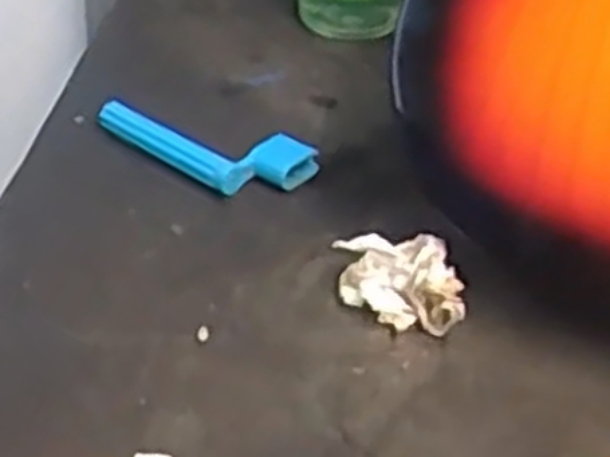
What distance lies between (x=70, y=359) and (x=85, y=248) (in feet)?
0.251

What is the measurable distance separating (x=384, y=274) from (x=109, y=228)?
0.136 meters

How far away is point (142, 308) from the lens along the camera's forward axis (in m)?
0.443

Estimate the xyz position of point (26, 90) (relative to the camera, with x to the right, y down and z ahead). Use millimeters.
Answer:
(-227, -113, 896)

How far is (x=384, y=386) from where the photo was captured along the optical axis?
1.334 feet

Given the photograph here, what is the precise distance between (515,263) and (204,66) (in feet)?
0.789

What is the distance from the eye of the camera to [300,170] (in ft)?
1.643

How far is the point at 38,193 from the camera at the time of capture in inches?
20.34

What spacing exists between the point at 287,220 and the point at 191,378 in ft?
0.357

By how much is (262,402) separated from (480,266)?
0.108 meters

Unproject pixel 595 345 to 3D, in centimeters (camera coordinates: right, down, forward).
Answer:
(11.6, 4.7, 41.9)

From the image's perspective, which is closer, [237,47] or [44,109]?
[237,47]

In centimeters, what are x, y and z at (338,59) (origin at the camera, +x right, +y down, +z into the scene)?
(1.9, -9.5, 59.9)

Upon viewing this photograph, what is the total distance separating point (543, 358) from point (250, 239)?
0.144m

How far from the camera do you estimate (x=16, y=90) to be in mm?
900

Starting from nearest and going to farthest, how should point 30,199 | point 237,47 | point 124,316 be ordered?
point 124,316 < point 30,199 < point 237,47

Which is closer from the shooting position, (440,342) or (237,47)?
(440,342)

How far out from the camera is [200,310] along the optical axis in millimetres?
440

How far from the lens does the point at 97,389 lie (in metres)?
0.406

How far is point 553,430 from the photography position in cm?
38.4

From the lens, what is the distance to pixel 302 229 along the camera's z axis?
48.7 cm

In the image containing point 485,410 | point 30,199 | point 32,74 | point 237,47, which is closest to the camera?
point 485,410

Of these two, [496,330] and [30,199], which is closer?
[496,330]
